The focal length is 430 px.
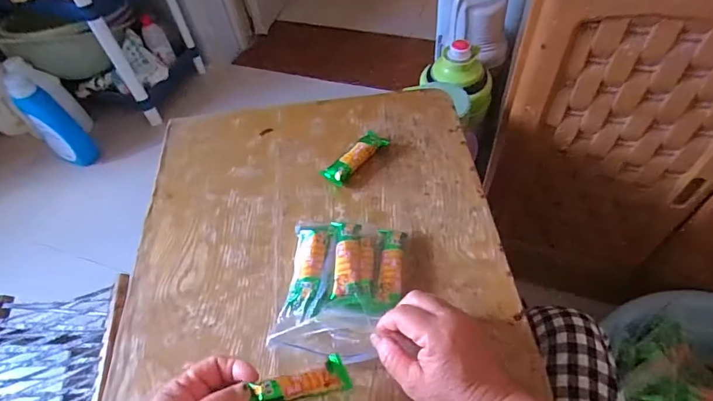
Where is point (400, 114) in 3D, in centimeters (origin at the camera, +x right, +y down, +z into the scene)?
(6.0, -11.7, 59.0)

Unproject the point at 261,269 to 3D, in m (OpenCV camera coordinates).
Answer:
(-0.101, 0.073, 0.462)

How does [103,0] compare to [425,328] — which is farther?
[103,0]

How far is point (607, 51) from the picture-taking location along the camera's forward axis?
51.1cm

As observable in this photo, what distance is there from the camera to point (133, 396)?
392mm

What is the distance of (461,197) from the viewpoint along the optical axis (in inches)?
19.55

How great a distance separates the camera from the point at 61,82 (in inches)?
50.65

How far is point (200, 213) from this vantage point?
511 millimetres

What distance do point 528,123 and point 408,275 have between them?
12.53 inches

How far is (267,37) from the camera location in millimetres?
1627

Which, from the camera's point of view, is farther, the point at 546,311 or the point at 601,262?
the point at 601,262

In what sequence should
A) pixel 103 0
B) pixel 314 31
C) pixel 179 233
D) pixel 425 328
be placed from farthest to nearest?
pixel 314 31, pixel 103 0, pixel 179 233, pixel 425 328

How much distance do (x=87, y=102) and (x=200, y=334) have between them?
1187 millimetres

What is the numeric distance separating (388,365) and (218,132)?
38.7cm

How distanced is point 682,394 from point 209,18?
155.2 cm

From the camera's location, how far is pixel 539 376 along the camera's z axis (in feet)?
1.24

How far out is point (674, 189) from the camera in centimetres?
64.1

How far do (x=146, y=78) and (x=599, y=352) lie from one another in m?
1.35

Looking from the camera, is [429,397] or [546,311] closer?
[429,397]

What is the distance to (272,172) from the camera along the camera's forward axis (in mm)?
538

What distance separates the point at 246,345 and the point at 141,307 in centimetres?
12.2

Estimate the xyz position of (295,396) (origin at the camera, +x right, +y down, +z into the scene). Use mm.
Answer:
(-47, 150, 333)

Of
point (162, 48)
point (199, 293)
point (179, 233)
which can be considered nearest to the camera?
point (199, 293)
